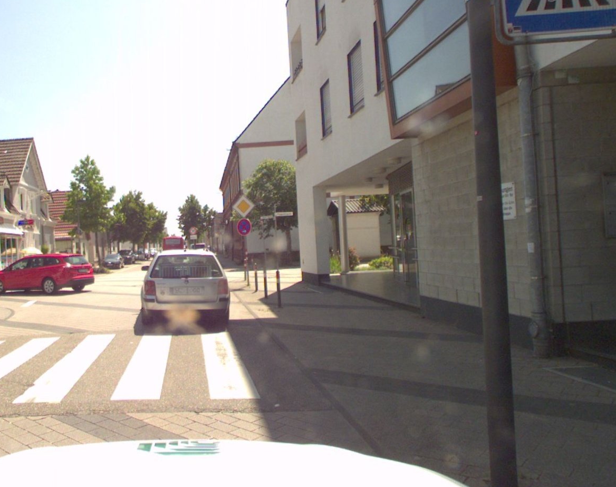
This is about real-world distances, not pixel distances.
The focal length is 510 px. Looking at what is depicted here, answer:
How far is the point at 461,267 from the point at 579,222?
6.65 feet

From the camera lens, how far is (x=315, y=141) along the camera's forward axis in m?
16.4

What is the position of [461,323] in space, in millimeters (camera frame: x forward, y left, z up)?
(8609, -2155, -1189)

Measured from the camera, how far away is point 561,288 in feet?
21.8

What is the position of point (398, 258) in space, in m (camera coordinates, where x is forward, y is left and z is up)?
(15.28, -2.26, -0.40)

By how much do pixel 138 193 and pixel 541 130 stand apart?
59.5m

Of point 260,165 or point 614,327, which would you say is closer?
point 614,327

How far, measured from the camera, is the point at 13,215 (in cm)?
2666

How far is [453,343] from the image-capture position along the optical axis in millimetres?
7449

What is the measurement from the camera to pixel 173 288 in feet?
28.8

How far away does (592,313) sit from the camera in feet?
22.2

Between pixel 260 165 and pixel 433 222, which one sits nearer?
pixel 433 222

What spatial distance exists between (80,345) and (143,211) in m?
57.7

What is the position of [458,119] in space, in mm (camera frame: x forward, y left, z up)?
(8353, -2034, 1788)

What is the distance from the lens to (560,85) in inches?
263

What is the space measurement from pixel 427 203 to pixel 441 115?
5.43 ft

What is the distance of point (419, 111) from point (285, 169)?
24618 mm

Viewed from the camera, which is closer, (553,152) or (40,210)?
(553,152)

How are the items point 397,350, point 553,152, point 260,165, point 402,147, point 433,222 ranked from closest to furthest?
point 553,152, point 397,350, point 433,222, point 402,147, point 260,165

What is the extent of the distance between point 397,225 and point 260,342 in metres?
8.31

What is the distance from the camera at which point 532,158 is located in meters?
6.63

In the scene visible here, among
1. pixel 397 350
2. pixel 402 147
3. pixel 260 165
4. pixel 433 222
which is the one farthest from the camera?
pixel 260 165

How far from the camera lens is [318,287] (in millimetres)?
16354
